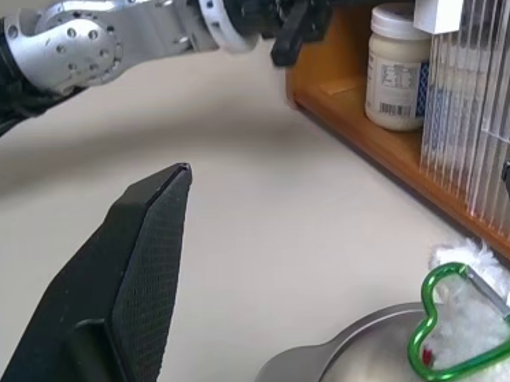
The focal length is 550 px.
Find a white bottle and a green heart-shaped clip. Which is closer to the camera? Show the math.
White bottle: at (398, 74), depth ≈ 38.1 cm
Green heart-shaped clip: at (501, 352), depth ≈ 18.8 cm
Compare the depths: 18.8 < 38.1
Closer: green heart-shaped clip
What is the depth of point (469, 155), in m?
0.331
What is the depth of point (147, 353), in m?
0.079
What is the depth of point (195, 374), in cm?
27.4
